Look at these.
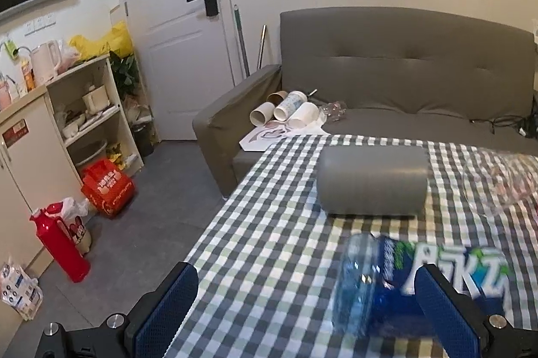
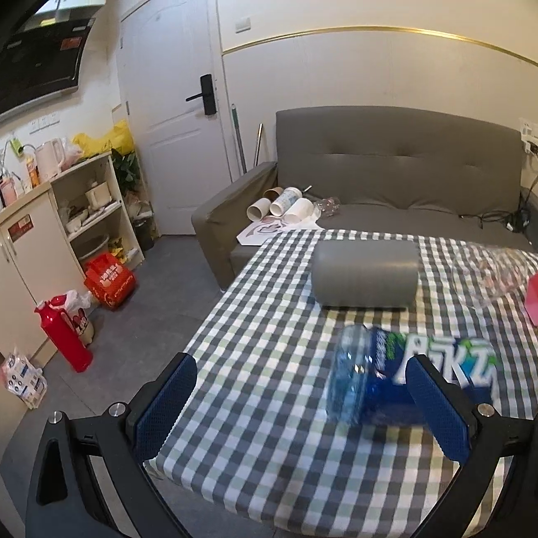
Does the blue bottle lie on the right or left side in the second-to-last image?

right

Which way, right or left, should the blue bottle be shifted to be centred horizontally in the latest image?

left

